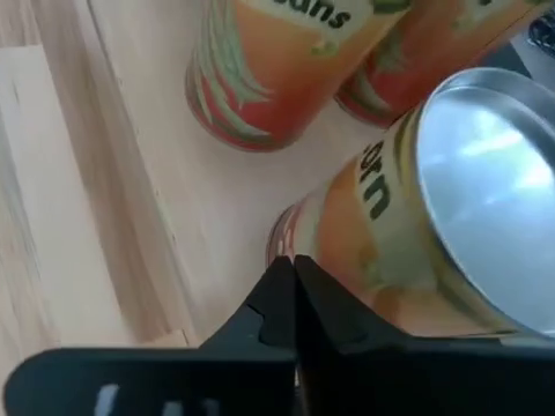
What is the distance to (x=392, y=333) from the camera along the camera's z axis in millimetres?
63

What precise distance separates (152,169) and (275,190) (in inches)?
2.26

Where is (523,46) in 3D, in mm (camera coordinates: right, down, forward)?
(1372, -904, 2189)

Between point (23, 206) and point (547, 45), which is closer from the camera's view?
point (23, 206)

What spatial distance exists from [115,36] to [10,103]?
0.582 feet

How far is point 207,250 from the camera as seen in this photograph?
157 mm

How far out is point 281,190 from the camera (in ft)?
0.589

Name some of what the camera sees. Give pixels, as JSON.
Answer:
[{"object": "orange-labelled can", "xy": [420, 231]}]

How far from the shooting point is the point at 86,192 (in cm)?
28.6

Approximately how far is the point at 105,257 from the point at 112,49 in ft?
0.540

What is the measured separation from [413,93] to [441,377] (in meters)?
0.180

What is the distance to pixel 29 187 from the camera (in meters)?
0.271

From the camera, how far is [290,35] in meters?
0.113

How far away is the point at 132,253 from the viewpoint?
28.5cm

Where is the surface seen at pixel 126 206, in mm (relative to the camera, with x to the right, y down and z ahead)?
(-122, -1, 294)

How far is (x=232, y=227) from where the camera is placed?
0.541 ft

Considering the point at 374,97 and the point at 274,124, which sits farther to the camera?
the point at 374,97

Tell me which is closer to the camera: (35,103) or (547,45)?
(35,103)
